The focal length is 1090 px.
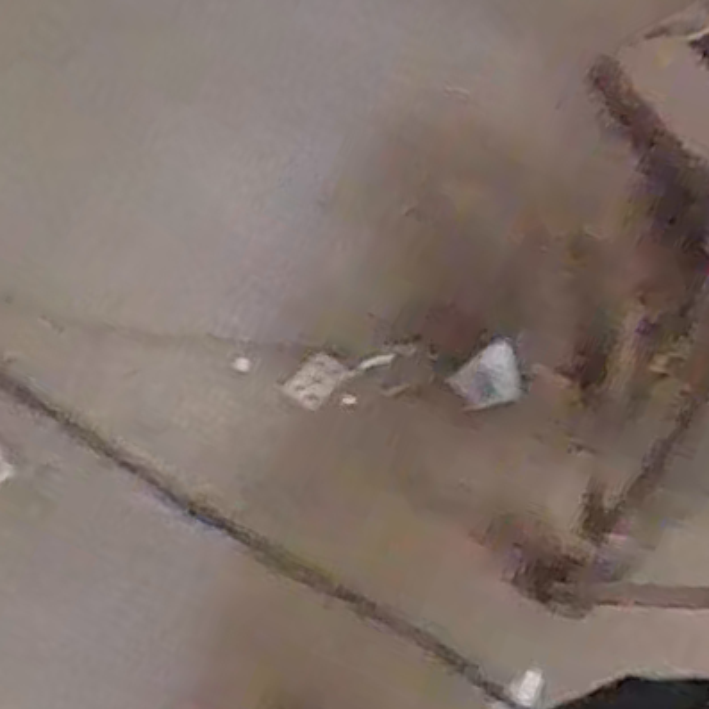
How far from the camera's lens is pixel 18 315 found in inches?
65.44

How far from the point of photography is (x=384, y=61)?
72.65 inches

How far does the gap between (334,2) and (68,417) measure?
78.9 cm

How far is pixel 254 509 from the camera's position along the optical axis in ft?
5.133

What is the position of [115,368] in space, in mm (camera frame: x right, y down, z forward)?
(-361, 22, 1635)

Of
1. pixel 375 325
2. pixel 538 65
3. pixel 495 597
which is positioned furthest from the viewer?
pixel 538 65

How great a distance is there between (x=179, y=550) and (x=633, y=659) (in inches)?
24.72

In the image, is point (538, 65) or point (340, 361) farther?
point (538, 65)

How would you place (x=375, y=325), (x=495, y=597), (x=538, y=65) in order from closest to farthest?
(x=495, y=597)
(x=375, y=325)
(x=538, y=65)

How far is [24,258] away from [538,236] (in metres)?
0.835

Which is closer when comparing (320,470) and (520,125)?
(320,470)

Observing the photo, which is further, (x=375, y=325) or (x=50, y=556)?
(x=375, y=325)

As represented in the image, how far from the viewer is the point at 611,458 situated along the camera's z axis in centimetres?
162.1

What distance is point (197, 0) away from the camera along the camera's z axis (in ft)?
6.035

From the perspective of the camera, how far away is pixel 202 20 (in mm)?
1865

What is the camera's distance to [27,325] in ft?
5.433

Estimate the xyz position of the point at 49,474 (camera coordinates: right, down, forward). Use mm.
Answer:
(-447, 175, 1582)

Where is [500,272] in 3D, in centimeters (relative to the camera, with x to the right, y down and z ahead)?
(21.6, -12.1, 163.0)

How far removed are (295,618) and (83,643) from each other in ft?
0.947

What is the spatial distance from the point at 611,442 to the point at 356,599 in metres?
0.451

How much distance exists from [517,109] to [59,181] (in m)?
0.801

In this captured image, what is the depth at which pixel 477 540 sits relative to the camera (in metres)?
1.534

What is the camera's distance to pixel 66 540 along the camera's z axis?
1524 millimetres
